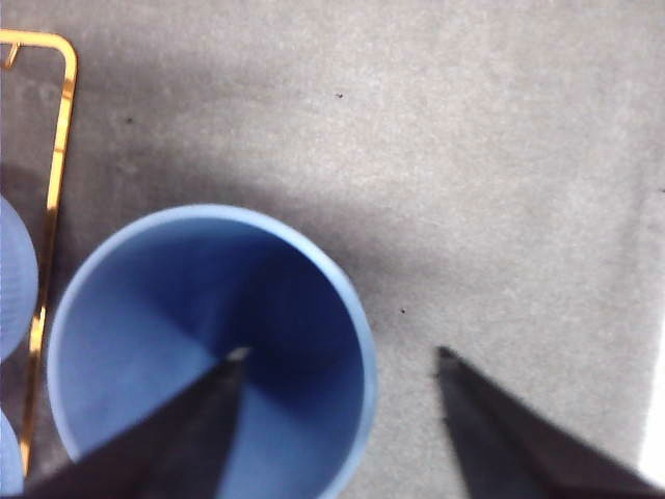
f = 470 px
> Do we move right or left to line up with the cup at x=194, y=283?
Left
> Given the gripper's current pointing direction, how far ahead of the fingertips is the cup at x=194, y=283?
Approximately 58 mm
